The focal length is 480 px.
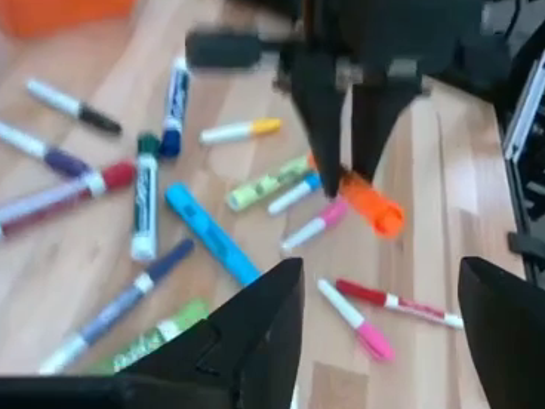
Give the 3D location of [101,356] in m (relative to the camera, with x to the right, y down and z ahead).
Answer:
(-0.113, 0.102, 0.341)

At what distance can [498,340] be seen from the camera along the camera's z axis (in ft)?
0.269

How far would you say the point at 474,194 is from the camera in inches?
21.62

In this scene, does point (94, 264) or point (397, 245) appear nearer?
point (94, 264)

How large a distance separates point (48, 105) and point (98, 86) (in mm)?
50

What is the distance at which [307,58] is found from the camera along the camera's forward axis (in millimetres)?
258

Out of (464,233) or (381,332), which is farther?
(464,233)

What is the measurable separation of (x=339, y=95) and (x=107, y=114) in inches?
10.03

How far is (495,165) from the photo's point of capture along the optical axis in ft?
1.952

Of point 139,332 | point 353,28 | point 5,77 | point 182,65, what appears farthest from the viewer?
point 182,65

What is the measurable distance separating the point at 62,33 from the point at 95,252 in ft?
0.806

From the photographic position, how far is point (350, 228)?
1.522 ft

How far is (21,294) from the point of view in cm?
35.1

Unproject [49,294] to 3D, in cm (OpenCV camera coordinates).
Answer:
(-15.2, 6.2, 35.6)

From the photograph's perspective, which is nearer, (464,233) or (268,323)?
(268,323)

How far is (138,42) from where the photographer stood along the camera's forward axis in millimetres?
524

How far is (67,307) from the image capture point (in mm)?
354

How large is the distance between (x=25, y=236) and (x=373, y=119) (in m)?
0.265

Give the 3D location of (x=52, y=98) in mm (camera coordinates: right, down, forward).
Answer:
(-187, -91, 441)

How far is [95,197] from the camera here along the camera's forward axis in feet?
1.335

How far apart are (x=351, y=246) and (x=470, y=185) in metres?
0.204

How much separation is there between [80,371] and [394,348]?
240 mm

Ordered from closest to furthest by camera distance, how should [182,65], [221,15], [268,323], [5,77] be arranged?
[268,323] → [5,77] → [182,65] → [221,15]
